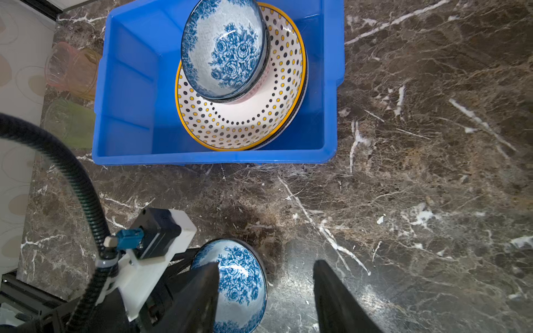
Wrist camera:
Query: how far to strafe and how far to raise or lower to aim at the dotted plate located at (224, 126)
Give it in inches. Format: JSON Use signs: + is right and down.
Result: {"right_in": -2.4, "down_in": -0.3}
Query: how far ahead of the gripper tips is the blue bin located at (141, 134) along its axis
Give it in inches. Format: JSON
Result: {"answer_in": 11.2}
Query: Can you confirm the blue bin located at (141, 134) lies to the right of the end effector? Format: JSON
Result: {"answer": false}
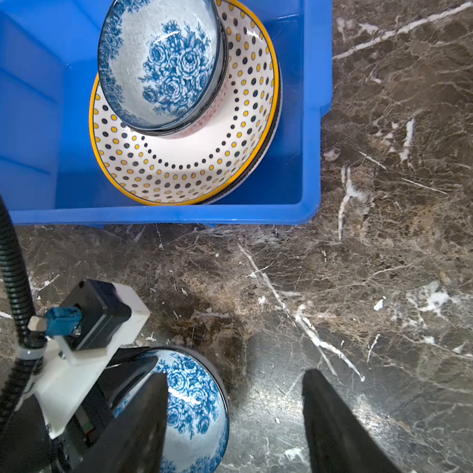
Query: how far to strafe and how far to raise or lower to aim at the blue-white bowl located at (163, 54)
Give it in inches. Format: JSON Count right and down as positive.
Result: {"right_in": -2.6, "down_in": -4.6}
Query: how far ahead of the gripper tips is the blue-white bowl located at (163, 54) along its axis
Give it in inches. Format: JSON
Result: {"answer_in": 9.3}
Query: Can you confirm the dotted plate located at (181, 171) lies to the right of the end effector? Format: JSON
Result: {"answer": false}
